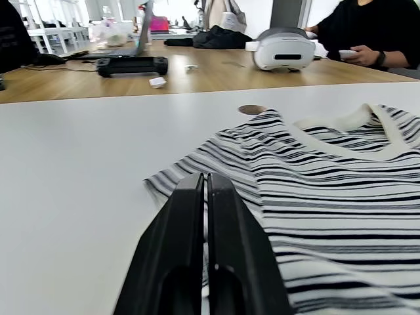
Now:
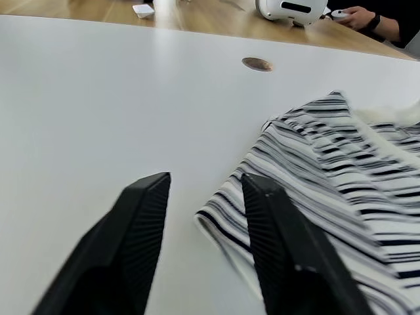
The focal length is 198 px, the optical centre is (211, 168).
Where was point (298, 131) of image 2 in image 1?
moved
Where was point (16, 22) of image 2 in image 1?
[59, 104]
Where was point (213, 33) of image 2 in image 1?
[215, 90]
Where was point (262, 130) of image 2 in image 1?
moved
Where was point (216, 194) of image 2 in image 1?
moved
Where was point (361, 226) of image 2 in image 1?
moved
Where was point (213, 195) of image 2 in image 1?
moved
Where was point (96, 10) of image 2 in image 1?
[121, 87]
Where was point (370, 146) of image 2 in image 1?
moved
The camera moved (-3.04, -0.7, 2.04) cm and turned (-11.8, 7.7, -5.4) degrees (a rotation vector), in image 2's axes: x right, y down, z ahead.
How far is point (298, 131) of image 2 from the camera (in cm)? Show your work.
Same point in image 1: it moved, so can't triangulate
Depth ≈ 18.4 cm
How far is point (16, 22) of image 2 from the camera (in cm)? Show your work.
Same point in image 1: (59, 104)
Lens distortion: too large to triangulate
Depth ≈ 26.5 cm
